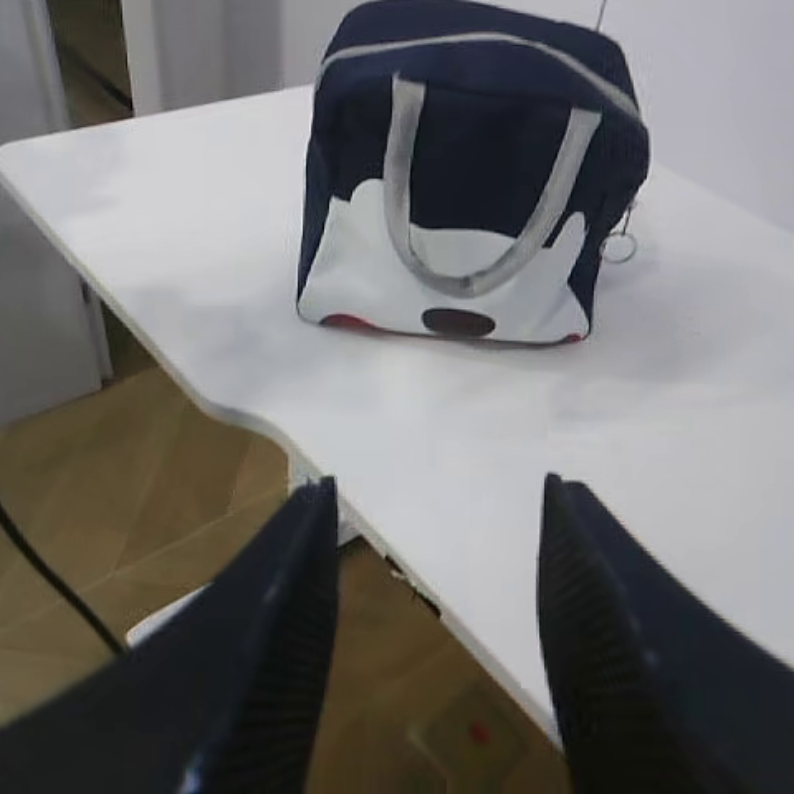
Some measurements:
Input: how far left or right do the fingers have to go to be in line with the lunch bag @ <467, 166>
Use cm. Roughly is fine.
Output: right by 3 cm
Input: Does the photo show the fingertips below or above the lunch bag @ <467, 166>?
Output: below
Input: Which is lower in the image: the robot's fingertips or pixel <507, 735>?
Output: pixel <507, 735>
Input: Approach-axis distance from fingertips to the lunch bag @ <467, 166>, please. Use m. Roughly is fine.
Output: 0.42 m
